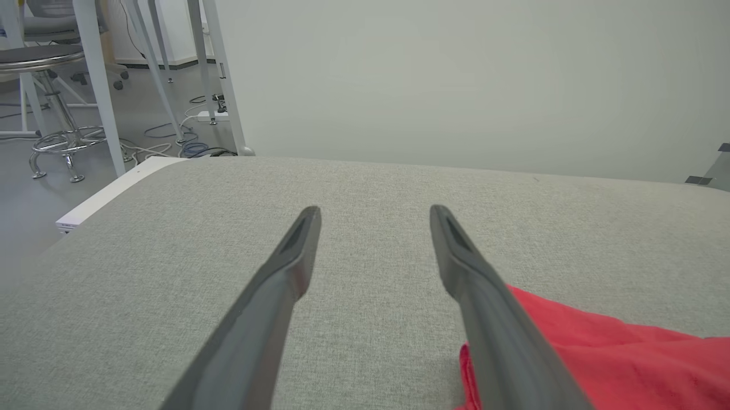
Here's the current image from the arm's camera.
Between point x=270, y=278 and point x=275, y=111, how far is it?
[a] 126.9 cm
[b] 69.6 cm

[b] 69.6 cm

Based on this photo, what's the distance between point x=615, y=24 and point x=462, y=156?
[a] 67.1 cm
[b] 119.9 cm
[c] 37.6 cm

[c] 37.6 cm

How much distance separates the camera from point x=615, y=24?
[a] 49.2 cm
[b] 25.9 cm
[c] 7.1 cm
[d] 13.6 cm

[a] 49.2 cm

